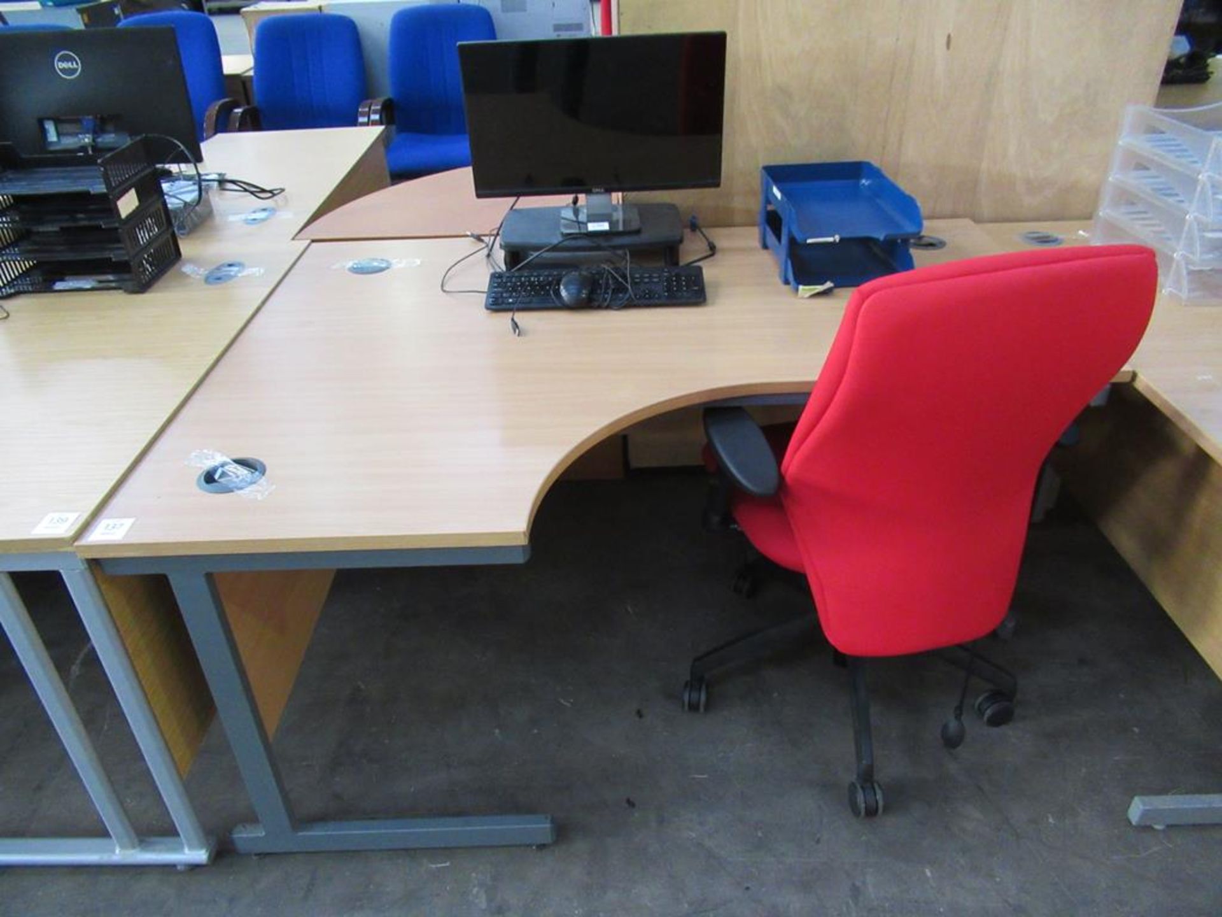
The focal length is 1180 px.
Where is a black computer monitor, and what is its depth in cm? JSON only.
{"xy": [596, 118], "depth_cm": 239.1}
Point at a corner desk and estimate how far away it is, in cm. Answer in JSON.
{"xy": [429, 449], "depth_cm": 194.6}
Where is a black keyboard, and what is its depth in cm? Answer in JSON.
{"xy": [599, 289], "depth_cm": 238.6}
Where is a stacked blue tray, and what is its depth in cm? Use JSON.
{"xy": [836, 223], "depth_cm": 242.9}
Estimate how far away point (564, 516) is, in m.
3.056
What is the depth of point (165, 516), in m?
1.821
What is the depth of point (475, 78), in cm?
234.9
